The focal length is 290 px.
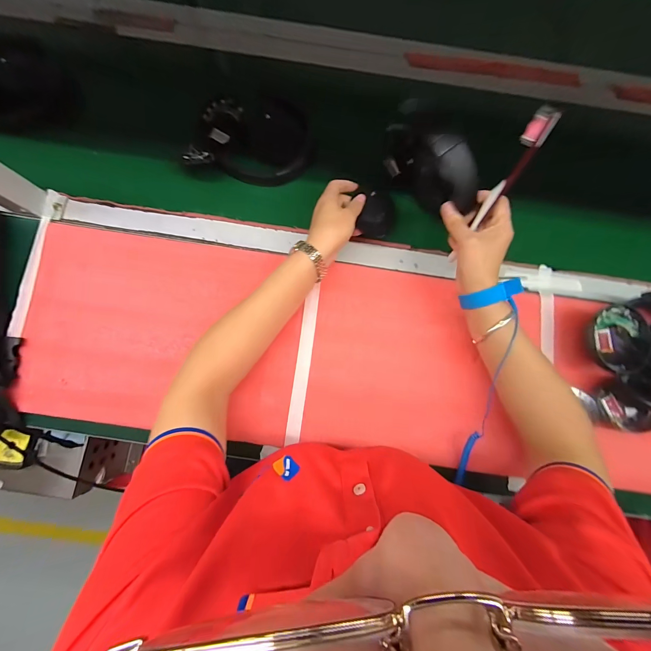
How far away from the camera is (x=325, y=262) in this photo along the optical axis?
369mm

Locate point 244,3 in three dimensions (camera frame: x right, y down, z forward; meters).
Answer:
(-0.207, -0.824, 0.753)

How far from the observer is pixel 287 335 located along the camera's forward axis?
42.3 cm

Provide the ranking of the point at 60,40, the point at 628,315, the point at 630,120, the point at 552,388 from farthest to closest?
the point at 630,120, the point at 60,40, the point at 628,315, the point at 552,388

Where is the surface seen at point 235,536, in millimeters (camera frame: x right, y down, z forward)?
(-66, 155, 216)

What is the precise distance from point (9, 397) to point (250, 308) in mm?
375

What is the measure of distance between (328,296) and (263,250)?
0.125 meters

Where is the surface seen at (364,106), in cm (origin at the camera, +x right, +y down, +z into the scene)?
(5.5, -31.0, 41.8)

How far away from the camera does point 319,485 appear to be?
0.901ft

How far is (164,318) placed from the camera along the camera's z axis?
0.434 metres

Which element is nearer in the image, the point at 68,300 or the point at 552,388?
the point at 552,388

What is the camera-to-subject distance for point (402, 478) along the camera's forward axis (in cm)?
28.6

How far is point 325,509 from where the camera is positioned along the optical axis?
0.826 feet

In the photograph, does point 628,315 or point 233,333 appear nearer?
point 233,333

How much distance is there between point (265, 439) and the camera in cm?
40.6

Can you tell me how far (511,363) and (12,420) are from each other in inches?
26.32

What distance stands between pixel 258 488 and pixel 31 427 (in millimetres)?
386

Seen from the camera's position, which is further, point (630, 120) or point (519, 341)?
point (630, 120)

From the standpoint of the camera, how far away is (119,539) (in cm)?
21.6

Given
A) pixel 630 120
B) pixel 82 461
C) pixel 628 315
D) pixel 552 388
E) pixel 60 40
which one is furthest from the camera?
pixel 630 120

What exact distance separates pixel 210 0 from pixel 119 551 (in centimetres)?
113.2

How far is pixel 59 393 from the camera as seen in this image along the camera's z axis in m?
0.413

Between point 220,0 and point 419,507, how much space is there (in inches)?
45.27
